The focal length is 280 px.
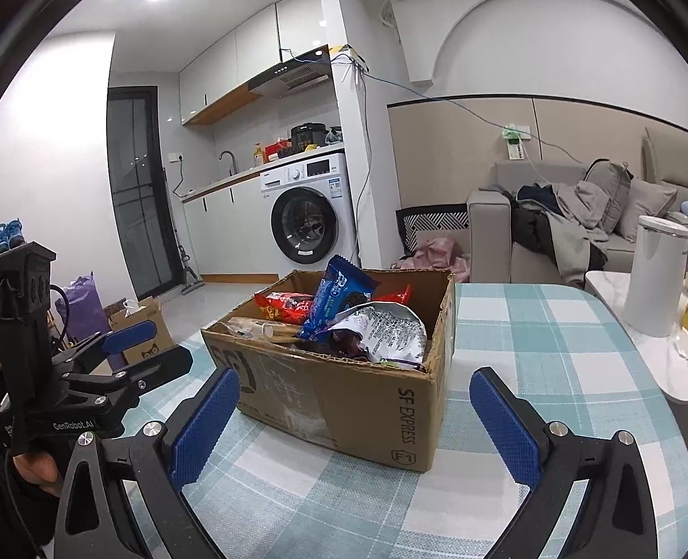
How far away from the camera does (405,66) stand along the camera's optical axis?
1483 millimetres

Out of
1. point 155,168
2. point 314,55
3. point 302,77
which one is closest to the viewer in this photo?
point 314,55

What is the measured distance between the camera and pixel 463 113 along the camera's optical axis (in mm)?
1462

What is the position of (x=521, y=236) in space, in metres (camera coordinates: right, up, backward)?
(0.741, 0.187, -0.994)

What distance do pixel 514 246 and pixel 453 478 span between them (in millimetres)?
1136

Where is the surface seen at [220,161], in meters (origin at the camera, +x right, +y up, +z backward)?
(-1.167, 1.120, -2.290)

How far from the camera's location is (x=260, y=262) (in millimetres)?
1969

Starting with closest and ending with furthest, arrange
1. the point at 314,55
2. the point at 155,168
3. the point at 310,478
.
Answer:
the point at 310,478
the point at 314,55
the point at 155,168

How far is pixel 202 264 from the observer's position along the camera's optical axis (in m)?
2.299

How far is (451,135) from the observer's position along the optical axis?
61.47 inches

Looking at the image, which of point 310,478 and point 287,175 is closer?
point 310,478

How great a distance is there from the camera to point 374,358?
0.146m

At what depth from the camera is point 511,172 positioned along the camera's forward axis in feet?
4.535

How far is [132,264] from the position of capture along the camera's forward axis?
1.821 metres

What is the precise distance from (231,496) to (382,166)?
5.596ft

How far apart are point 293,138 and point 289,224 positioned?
0.645 meters

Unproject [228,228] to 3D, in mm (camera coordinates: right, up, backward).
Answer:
(-880, 392, -1989)

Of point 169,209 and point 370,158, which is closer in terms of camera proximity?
point 370,158

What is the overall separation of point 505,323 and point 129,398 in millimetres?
383

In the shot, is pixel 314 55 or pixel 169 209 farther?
pixel 169 209

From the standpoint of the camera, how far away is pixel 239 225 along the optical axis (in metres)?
1.928

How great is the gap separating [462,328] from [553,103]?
186.6cm

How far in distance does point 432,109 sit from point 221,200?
1640mm
